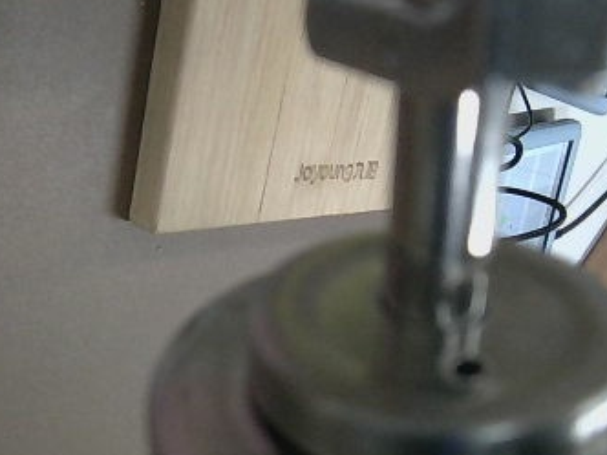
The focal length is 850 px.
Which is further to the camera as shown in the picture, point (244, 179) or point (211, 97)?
point (244, 179)

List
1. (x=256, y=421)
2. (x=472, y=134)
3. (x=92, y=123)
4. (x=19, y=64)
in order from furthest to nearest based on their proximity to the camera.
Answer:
1. (x=92, y=123)
2. (x=19, y=64)
3. (x=256, y=421)
4. (x=472, y=134)

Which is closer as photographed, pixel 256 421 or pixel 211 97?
pixel 256 421

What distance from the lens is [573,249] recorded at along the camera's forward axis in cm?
112.9

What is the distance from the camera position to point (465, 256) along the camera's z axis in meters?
0.148

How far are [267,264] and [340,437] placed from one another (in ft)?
0.966

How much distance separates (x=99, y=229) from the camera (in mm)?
340

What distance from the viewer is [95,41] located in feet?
1.015

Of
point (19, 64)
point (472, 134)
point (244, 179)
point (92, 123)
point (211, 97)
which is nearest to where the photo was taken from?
point (472, 134)

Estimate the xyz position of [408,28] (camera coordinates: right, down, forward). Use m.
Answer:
(0.016, -0.030, 0.132)

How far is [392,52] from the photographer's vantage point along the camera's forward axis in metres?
0.135

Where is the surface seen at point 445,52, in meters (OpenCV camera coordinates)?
(0.021, -0.026, 0.129)

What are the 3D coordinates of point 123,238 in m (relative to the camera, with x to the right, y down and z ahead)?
(-0.075, 0.005, 0.351)

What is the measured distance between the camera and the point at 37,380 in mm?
339

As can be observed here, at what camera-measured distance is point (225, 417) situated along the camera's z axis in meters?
0.159

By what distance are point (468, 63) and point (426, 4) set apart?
1.1cm

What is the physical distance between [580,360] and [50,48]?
0.214 meters

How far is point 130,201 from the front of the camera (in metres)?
0.348

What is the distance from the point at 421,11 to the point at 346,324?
62mm

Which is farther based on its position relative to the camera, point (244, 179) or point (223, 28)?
point (244, 179)

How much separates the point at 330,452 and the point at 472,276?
40 mm

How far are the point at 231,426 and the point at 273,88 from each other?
233 millimetres

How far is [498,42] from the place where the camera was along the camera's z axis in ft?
0.414
